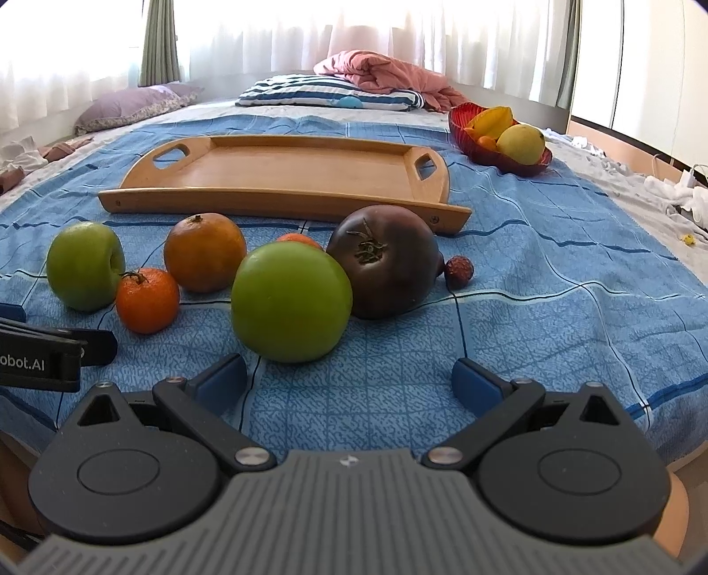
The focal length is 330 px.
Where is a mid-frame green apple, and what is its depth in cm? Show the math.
Location: (291, 303)
Endpoints: (291, 240), (291, 363)
Size in the image = 363 − 240 = 123 px
Real size ≈ 5.4 cm
Depth = focal length × real size ÷ size in the image = 330 × 5.4 ÷ 123 = 14.5 cm
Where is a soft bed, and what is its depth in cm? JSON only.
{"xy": [552, 309], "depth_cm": 18.1}
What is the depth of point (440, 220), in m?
0.269
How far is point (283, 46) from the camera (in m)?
1.371
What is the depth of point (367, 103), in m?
1.041
